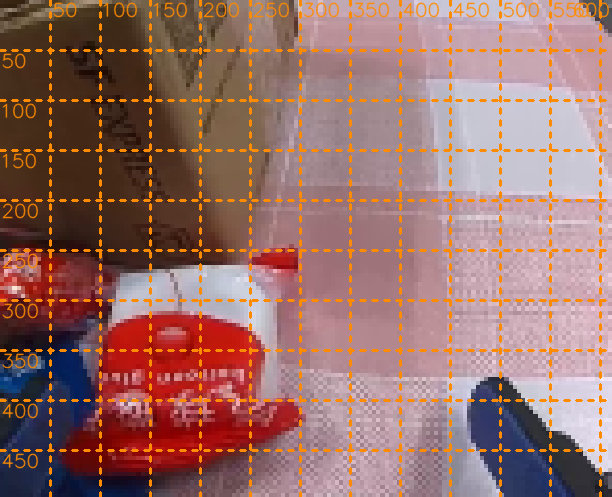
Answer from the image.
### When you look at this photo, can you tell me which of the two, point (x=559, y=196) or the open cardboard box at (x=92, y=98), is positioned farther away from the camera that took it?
Point (x=559, y=196).

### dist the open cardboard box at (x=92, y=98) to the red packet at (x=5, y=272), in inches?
~2 inches.

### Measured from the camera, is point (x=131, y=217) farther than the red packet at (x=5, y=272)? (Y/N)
Y.

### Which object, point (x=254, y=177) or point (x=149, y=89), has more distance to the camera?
Point (x=254, y=177).

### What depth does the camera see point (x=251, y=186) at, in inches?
~7 inches.

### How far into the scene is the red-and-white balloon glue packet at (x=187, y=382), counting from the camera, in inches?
~5 inches.

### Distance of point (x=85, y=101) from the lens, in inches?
~4 inches.

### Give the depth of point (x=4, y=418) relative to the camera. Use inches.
~3 inches.

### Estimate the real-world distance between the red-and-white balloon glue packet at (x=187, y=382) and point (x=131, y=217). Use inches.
~2 inches.

